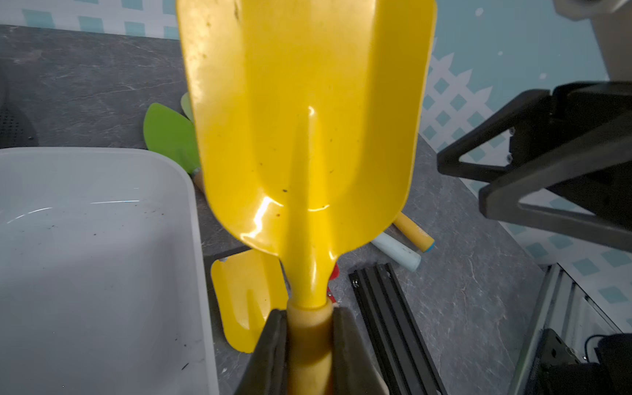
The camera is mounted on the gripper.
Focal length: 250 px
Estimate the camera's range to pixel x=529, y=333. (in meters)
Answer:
About 0.418 m.
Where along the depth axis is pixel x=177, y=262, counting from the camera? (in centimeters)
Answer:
The depth is 23.7 cm.
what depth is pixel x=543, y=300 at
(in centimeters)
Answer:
Maybe 47.5 cm.
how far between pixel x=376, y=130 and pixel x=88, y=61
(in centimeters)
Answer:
Close to 44.8 cm.
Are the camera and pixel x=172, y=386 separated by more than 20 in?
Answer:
no
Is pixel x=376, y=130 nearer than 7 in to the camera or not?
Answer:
yes
